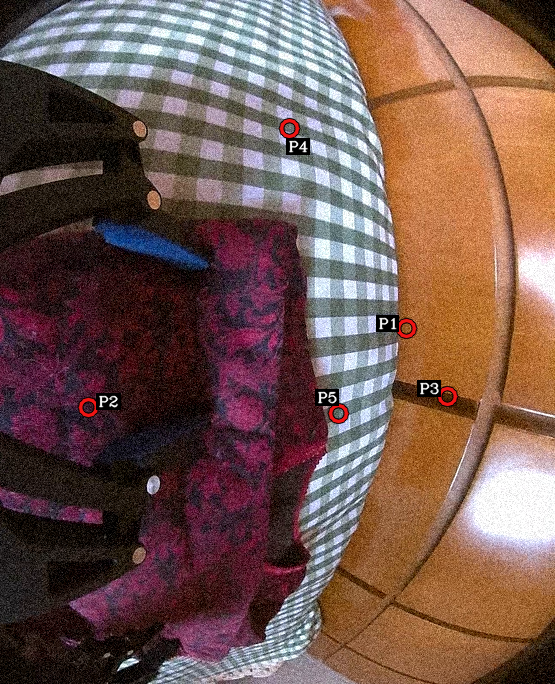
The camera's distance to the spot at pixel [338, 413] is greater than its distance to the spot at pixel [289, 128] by 2.5 inches.
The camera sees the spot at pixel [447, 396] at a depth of 9.6 inches.
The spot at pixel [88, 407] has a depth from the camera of 3.1 inches.
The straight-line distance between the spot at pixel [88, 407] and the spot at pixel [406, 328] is 11.9 inches.
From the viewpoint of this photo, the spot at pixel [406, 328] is 10.9 inches away.
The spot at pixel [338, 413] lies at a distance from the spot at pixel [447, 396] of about 5.7 inches.
